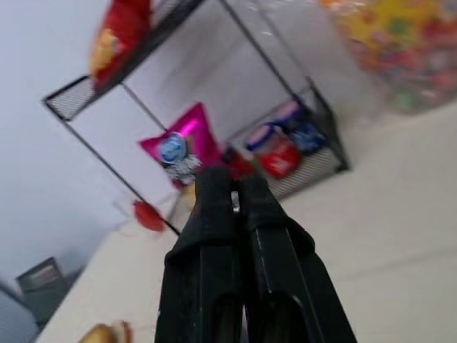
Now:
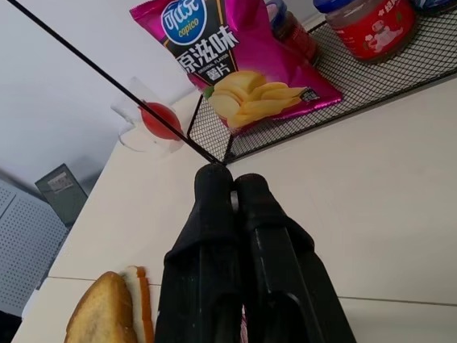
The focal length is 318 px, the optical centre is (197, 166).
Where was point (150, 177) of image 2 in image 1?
[135, 260]
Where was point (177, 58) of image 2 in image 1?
[166, 170]
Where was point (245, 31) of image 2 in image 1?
[206, 157]
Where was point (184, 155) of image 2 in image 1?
[164, 241]
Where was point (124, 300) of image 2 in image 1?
[112, 340]
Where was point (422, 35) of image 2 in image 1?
[303, 165]
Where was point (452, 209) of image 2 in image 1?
hidden
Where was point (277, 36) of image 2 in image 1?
[227, 161]
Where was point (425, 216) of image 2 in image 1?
hidden
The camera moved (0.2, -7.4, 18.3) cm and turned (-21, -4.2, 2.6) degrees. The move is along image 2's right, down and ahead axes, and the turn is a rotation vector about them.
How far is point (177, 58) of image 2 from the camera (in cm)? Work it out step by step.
Same point in image 1: (166, 170)
Lens distortion: small
Corrected for the turn = (166, 170) rotated by (21, 4.2, -2.6) degrees = (186, 50)
Disparity in x = 186 − 177 = 9 px, too small to triangulate
Depth by eye ≈ 32.8 cm
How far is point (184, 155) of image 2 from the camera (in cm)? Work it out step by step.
Same point in image 1: (164, 241)
Lens distortion: small
Corrected for the turn = (164, 241) rotated by (21, 4.2, -2.6) degrees = (189, 124)
Disparity in y = 124 − 155 = -31 px
Pixels from centre = 124 − 166 = -42 px
Depth = (focal length × move down − pixels from centre × move ahead) ÷ disparity = (318 × (-7.4) − (-42) × 18.3) ÷ (-31) = (-2353.2 − (-768.6)) ÷ (-31) = -1584.6 ÷ (-31) = 51.1 cm
